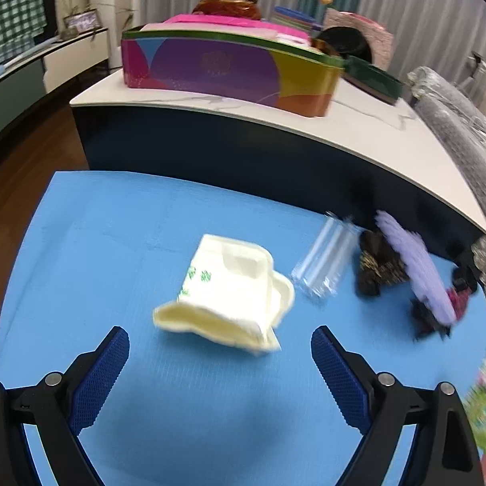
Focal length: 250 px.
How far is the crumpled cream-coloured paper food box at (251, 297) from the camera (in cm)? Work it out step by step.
Physical size ≈ 9.9 cm
Edges: (184, 280), (290, 307)
Size in pixels = √((290 − 184)² + (307 − 280)²) = 109 px
Depth = focal length × physical size / size in pixels = 250 × 9.9 / 109 = 22.7 cm
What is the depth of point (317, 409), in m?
0.173
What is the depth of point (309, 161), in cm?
22.0
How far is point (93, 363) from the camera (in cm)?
7.6
